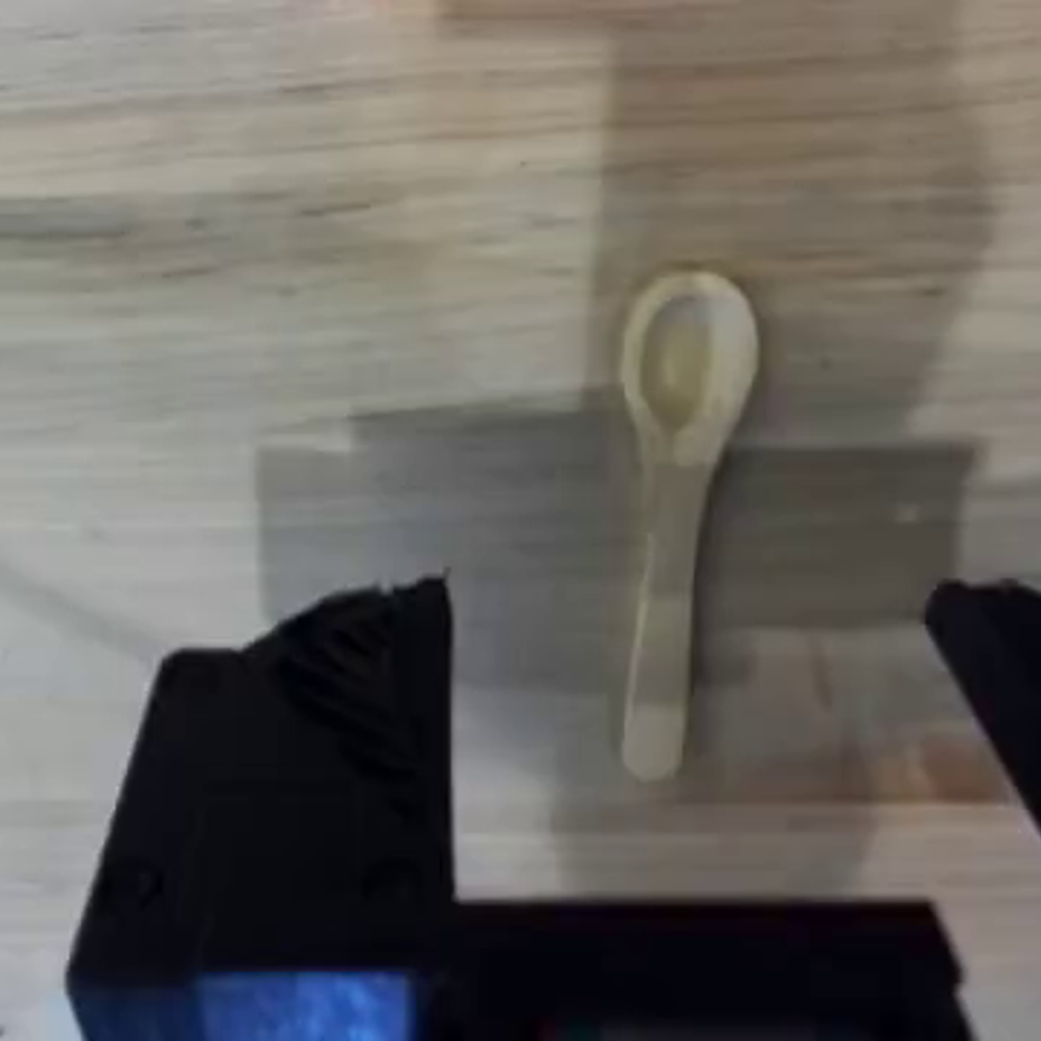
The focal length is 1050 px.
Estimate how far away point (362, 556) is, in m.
0.22
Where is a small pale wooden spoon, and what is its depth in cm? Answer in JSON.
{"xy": [689, 331], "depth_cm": 20.1}
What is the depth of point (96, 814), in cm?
24.9
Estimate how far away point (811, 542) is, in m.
0.22
